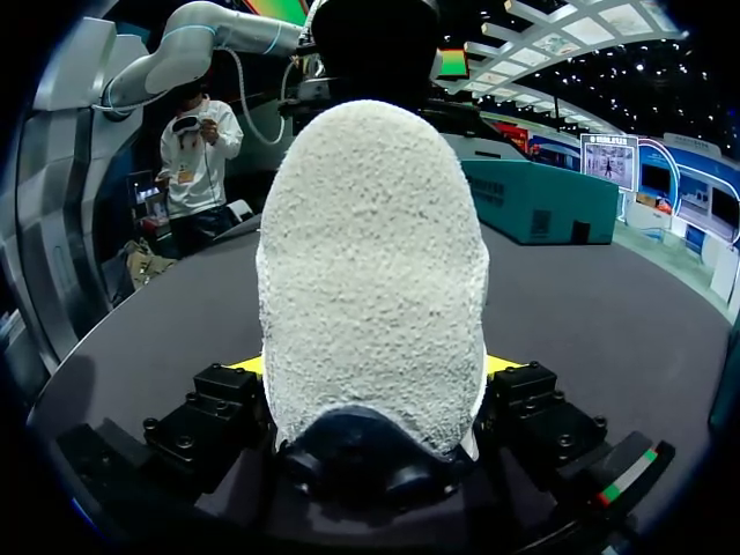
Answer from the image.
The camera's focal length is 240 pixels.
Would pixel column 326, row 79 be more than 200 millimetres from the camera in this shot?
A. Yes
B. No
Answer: B
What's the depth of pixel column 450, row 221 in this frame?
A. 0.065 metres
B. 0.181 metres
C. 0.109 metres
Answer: A
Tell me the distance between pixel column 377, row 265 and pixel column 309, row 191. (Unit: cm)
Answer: 2.8 centimetres
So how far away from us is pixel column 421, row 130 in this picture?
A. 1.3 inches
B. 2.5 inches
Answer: B
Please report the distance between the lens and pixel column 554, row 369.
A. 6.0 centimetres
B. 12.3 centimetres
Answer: B
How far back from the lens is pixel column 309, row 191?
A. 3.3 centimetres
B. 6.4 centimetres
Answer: B
